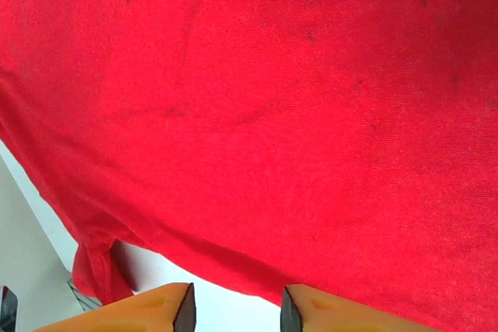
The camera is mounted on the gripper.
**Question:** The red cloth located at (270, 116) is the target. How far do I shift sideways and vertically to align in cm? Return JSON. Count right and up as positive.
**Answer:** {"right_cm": 1, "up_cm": 2}

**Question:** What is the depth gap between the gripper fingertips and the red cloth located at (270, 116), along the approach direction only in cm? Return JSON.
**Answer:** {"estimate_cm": 9}

